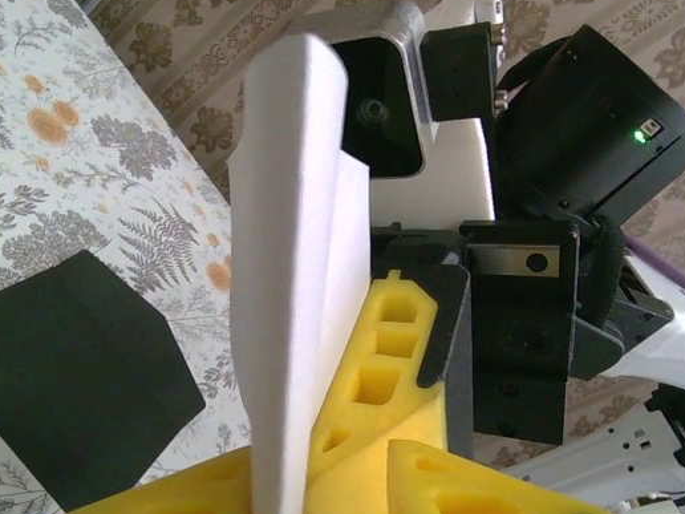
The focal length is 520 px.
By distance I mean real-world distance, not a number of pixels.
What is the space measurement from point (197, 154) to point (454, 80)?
2.286ft

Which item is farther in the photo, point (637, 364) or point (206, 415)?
point (206, 415)

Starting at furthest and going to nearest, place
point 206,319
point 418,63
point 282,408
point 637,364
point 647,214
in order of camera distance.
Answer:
1. point 647,214
2. point 206,319
3. point 637,364
4. point 418,63
5. point 282,408

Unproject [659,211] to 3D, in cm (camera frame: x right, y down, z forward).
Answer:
(41.3, -5.9, 69.6)

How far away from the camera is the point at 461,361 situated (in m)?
0.127

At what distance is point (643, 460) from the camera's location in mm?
415

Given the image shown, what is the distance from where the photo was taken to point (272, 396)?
61 millimetres

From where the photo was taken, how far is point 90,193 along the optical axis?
50.1 centimetres

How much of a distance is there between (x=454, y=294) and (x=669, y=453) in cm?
38.3

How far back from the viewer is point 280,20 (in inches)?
27.28

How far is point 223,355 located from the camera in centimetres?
54.2

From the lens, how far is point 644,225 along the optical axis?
70.5 cm

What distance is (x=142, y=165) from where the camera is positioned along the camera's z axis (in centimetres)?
60.0

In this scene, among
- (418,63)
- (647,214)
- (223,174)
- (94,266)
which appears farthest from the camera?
(223,174)

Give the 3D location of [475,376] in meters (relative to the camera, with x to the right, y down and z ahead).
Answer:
(0.042, 0.038, 0.165)

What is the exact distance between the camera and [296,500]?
65 mm

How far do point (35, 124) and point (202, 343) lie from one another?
10.53 inches

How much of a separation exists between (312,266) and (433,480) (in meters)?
0.038

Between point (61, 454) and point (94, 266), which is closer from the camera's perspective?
point (61, 454)

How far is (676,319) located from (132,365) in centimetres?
39.2

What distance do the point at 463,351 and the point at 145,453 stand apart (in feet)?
1.142

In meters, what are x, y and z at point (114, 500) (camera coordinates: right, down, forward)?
(-0.032, 0.034, 0.069)

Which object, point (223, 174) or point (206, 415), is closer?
point (206, 415)
